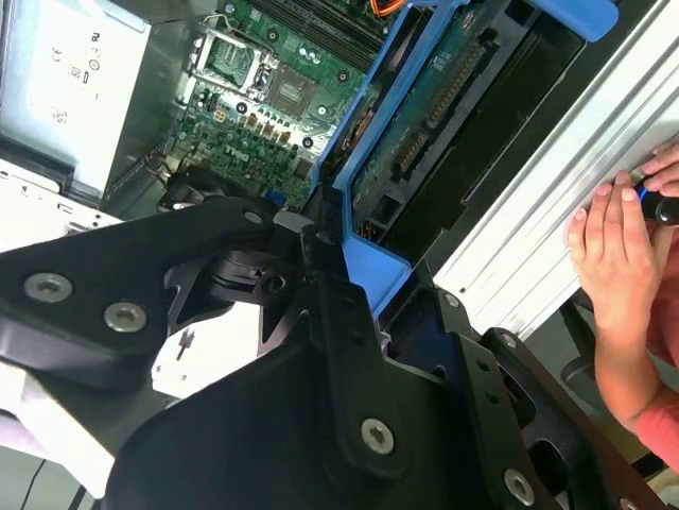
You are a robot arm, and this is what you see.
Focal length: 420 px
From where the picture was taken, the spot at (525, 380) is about 4.3 in away.
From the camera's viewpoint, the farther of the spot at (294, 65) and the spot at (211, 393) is the spot at (294, 65).
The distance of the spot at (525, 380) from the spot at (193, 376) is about 24.7 in.
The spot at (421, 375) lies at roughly 3.7 in from the camera.
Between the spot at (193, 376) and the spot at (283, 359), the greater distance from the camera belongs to the spot at (193, 376).
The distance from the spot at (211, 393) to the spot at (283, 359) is 0.7 in.
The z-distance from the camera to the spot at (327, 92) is 16.5 in.
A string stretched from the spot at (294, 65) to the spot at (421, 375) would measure 15.0 in.
